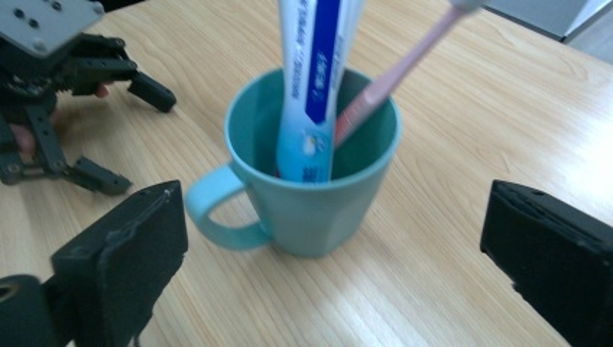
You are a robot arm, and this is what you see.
Q1. depth from camera for the surface at (359, 161)
[A] 15 inches
[B] 8 inches
A1. B

Q2. Which has the larger depth value, the surface at (464, 148) or the surface at (204, 317)?
[A] the surface at (464, 148)
[B] the surface at (204, 317)
A2. A

Q3. camera to the surface at (262, 308) distance pls
[A] 3 inches
[B] 5 inches
[C] 8 inches
A3. C

Q4. Looking at this photo, what's the depth of the surface at (292, 88)?
[A] 6 inches
[B] 3 inches
A4. A

